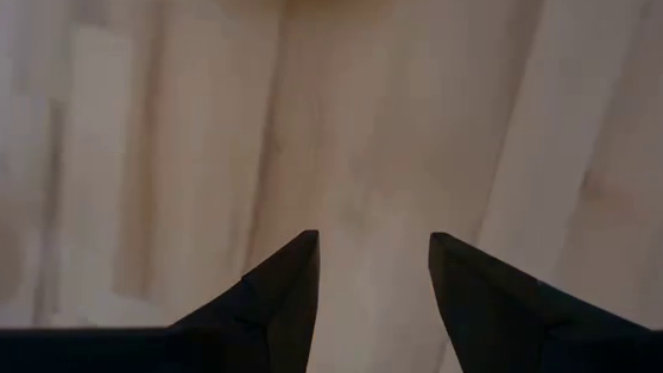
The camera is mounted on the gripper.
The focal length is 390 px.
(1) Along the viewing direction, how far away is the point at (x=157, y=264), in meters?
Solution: 0.262 m
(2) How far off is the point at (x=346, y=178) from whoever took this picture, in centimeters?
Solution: 23.2 cm
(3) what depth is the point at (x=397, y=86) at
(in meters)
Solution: 0.218 m
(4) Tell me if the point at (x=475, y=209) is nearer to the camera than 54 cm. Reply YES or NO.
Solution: YES
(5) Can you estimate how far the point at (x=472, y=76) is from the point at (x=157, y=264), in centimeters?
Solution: 23.2 cm
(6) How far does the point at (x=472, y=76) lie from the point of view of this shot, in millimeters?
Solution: 211 mm
